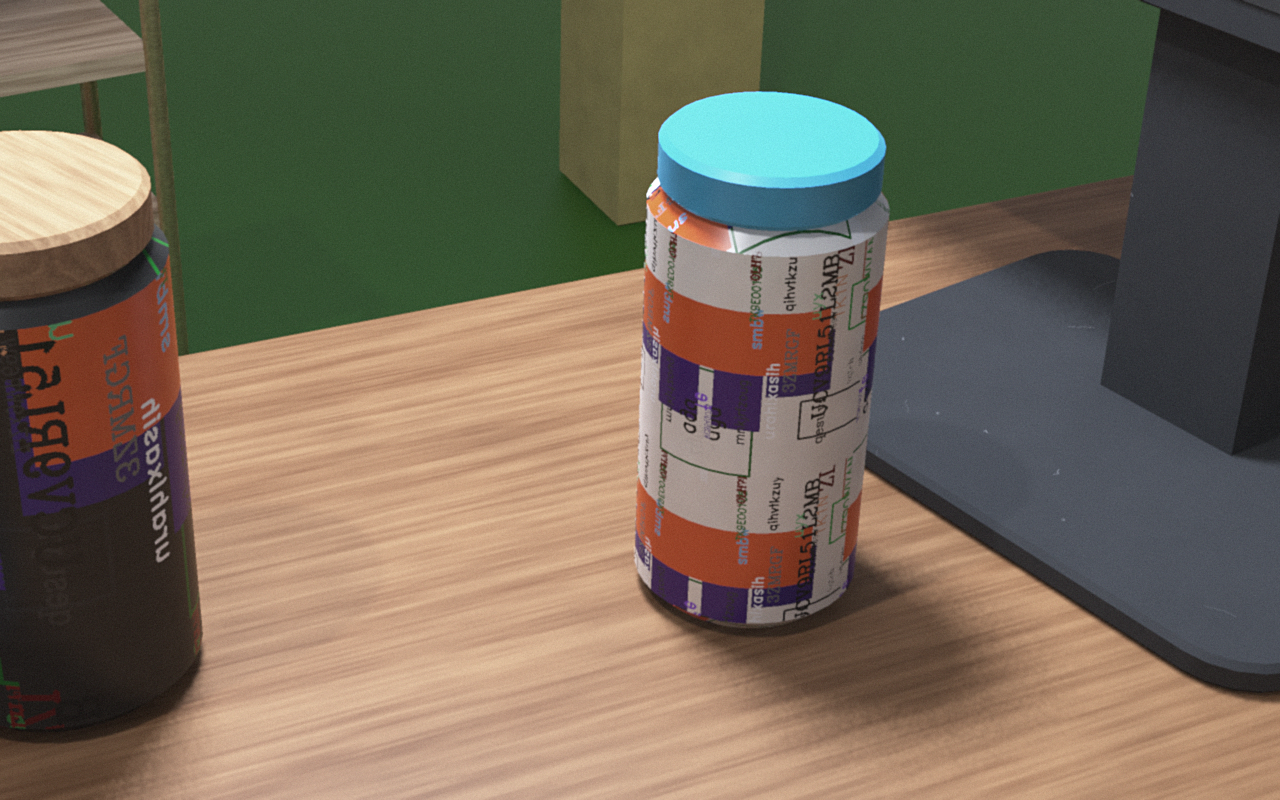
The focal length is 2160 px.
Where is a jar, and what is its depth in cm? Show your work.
Pixel: (758, 355)
Opposite edges: (746, 627), (774, 93)
Apparent size = sqrt((774 - 746)^2 + (627 - 93)^2) = 535 px
Real size: about 14.9 cm
Depth = focal length * real size / apparent size = 2160 * 14.9 / 535 = 60.2 cm
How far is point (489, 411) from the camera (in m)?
0.715
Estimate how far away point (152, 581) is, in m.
0.555
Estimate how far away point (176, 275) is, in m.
1.876
